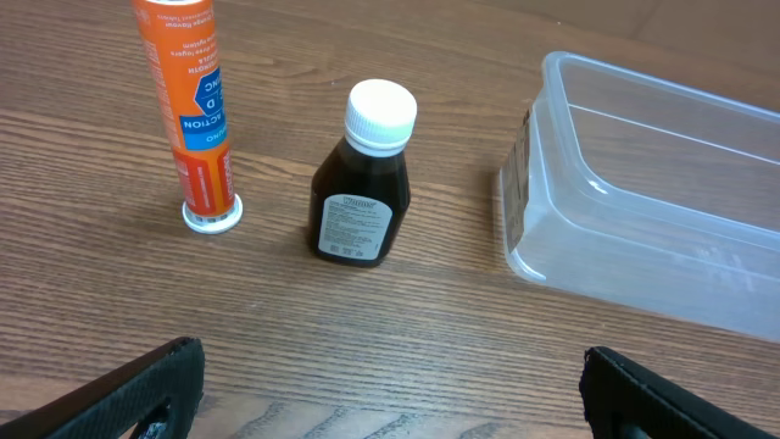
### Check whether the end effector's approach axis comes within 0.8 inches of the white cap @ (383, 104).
No

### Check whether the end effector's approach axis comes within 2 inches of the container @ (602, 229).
No

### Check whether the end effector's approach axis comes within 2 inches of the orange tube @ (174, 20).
No

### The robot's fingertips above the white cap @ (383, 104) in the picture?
No.

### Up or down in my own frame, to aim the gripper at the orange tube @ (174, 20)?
It's up.

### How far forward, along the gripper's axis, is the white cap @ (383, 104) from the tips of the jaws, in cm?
Approximately 9.7 centimeters.

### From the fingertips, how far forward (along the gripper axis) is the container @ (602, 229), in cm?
About 11.5 centimeters along the axis.

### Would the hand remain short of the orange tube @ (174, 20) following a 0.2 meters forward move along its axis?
No

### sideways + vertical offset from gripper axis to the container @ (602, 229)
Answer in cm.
Shift 11.3 centimeters right and 2.4 centimeters down.

